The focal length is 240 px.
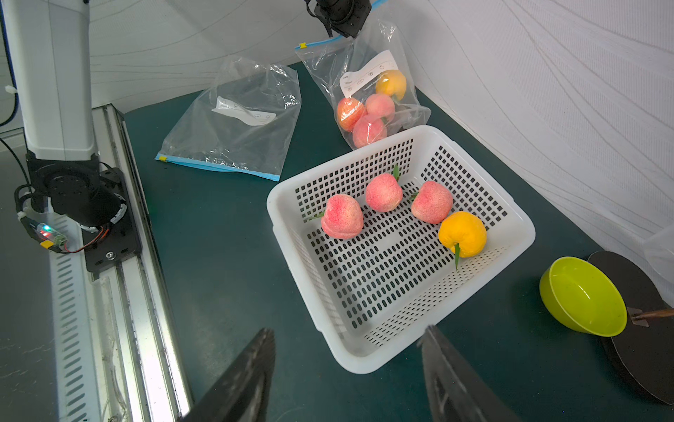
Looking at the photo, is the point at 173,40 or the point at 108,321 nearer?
the point at 108,321

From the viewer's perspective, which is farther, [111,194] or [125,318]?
[111,194]

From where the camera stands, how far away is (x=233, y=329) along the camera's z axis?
36.1 centimetres

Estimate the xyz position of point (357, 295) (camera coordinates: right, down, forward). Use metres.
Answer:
(0.022, 0.139, 0.396)

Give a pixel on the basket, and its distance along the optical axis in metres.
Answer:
[356, 360], 0.261 metres

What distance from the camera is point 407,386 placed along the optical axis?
0.339m

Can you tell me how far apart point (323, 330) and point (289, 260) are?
90mm

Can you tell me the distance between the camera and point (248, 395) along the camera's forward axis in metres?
0.078

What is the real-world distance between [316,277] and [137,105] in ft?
2.076

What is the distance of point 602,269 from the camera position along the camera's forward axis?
44.3 cm

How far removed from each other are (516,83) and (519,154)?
0.506 ft

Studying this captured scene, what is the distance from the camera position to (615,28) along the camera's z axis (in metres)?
0.380

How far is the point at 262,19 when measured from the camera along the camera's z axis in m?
0.614

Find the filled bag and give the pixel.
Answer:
[328,66]

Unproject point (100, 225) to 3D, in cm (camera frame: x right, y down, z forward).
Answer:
(-41.3, 3.0, 39.8)

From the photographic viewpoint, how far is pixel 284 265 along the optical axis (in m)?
0.417

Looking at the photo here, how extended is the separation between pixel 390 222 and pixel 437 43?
1.680 feet

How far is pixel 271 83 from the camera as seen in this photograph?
2.124ft

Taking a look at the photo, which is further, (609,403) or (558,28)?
(558,28)
